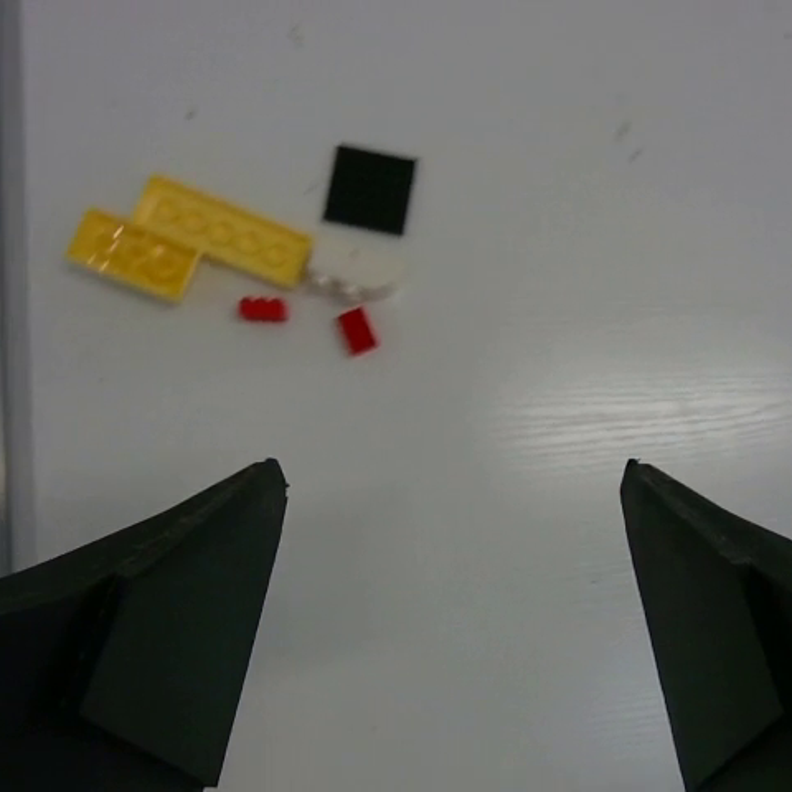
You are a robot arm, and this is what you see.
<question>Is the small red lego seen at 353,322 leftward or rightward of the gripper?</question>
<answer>Left!</answer>
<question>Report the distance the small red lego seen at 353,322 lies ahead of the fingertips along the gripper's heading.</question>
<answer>Roughly 7.3 inches ahead of the tips.</answer>
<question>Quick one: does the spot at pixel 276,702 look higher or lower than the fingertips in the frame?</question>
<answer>The spot at pixel 276,702 is lower in the frame.</answer>
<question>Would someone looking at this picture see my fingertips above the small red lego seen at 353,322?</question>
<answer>No.</answer>
